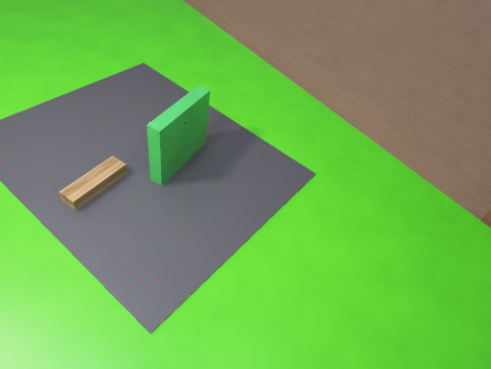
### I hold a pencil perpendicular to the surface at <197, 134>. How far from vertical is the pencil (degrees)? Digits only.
90

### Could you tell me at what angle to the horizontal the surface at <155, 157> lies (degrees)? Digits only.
90

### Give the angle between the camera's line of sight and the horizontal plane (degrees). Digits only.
47

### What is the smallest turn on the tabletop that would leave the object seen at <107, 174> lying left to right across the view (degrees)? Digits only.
57

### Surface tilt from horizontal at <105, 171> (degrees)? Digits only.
1

